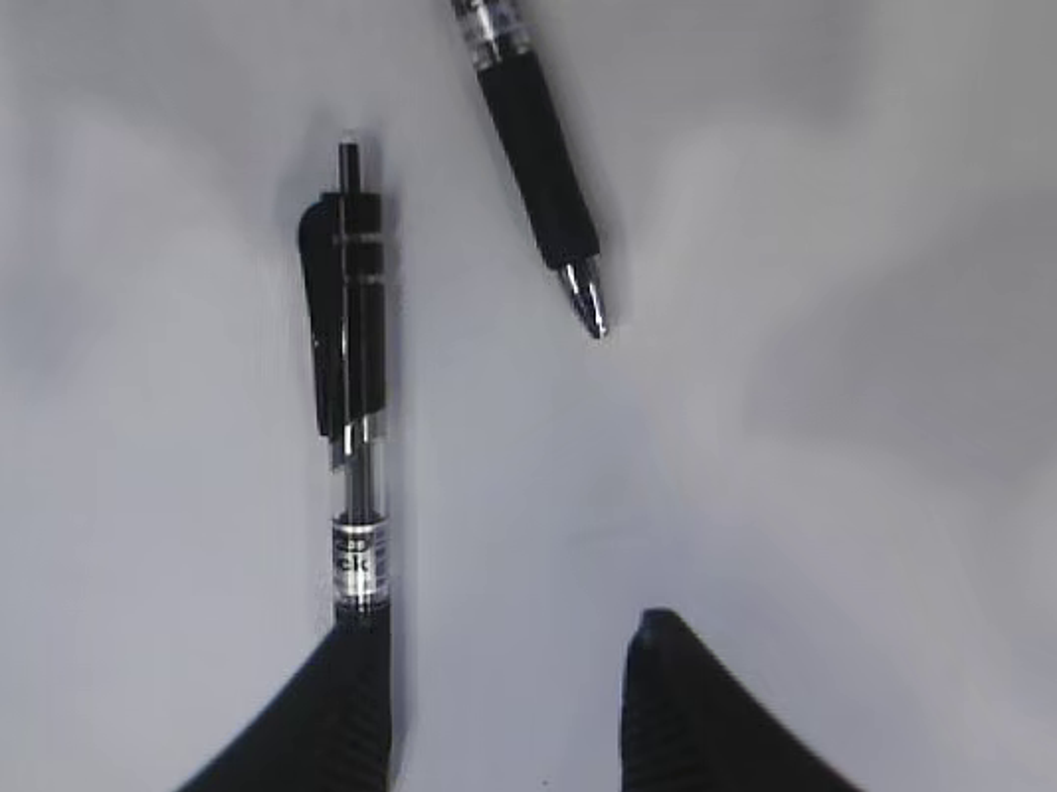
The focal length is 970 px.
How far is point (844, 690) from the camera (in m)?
0.213
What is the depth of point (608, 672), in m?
0.215
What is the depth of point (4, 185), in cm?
19.4
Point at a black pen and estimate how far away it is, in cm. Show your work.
Position in the image: (511, 78)
Edges: (515, 173), (569, 154)
Size in the image = √((569 − 515)² + (173 − 154)²) = 57 px
True size ≈ 1.1 cm
Distance from the camera = focal length × true size / size in the image = 970 × 1.1 / 57 = 18.7 cm
